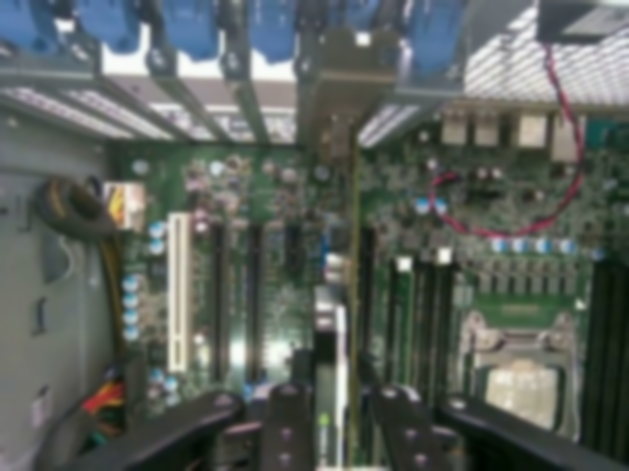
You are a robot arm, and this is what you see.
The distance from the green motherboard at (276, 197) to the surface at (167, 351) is 10.6 centimeters.
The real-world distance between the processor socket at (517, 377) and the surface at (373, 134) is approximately 16.8 centimeters.
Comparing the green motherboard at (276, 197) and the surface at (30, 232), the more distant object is the green motherboard at (276, 197).
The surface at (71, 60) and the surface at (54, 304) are 11.1 centimeters apart.
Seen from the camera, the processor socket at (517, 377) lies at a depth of 22.6 centimeters.
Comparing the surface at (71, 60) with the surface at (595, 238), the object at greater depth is the surface at (595, 238).
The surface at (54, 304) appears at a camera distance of 16.8 centimeters.
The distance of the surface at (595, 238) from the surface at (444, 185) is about 9.8 centimeters.
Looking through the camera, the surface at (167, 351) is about 21.7 centimeters away.
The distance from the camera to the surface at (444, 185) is 22.0 centimeters.
